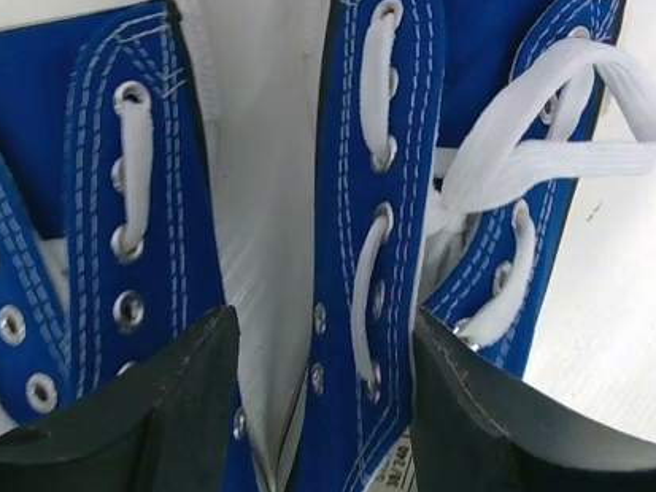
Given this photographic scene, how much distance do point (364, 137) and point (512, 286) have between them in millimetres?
50

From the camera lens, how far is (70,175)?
139 mm

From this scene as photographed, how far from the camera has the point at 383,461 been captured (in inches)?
5.75

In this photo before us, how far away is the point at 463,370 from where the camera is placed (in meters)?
0.100

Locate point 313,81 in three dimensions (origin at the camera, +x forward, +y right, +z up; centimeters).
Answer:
(19.0, -0.5, 5.0)

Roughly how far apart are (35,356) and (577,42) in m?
0.149

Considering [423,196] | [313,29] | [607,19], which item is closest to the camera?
[423,196]

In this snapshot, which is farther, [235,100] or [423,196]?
[235,100]

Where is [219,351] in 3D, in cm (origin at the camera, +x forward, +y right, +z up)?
(12.6, -2.2, -2.1)

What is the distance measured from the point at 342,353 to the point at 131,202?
0.063 meters

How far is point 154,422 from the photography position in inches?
3.17

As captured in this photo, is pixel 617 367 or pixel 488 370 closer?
pixel 488 370

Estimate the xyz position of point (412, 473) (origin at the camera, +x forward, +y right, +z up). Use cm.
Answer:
(20.9, 2.8, -7.6)

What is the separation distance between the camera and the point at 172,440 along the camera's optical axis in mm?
87

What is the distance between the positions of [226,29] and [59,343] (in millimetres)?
102

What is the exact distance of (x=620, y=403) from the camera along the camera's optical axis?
0.235 meters

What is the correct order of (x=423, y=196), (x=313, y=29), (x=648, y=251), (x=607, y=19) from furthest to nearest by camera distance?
(x=648, y=251), (x=313, y=29), (x=607, y=19), (x=423, y=196)

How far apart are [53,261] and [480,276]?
10.2 centimetres

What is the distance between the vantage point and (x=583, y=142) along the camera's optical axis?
162 millimetres

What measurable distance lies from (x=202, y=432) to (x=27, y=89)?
0.318 feet

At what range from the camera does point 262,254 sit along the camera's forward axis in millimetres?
202

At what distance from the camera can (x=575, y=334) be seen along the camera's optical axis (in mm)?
225

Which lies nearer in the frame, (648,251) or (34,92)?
(34,92)
